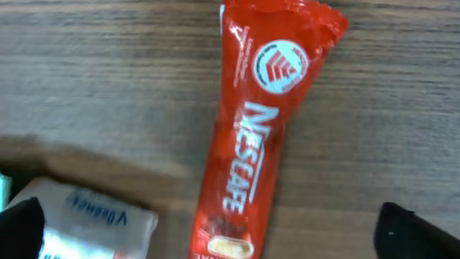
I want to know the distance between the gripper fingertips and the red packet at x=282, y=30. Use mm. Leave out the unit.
53
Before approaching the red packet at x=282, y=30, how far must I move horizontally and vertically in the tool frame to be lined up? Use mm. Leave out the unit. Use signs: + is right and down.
(19, -45)
